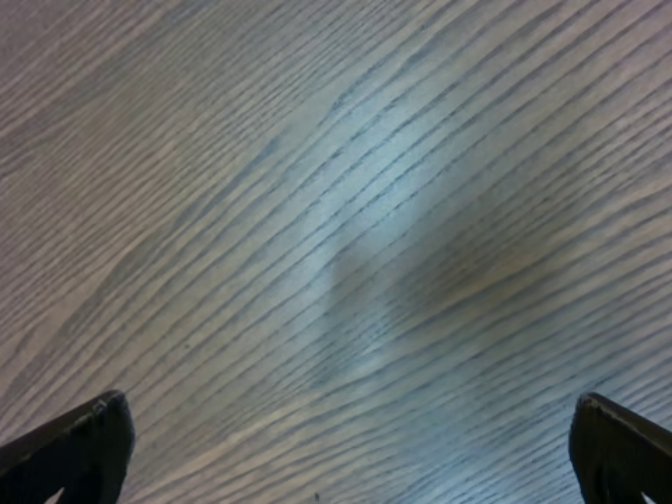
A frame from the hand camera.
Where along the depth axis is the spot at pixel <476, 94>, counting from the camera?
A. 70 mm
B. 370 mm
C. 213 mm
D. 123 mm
C
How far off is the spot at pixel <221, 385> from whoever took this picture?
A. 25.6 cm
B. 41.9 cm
A
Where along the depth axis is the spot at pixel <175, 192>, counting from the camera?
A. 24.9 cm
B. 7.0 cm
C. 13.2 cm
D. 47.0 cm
A
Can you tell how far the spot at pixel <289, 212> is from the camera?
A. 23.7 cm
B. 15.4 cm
A
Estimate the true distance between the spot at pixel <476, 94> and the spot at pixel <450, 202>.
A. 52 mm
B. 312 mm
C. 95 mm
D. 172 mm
A
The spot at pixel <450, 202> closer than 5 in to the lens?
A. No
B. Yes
A
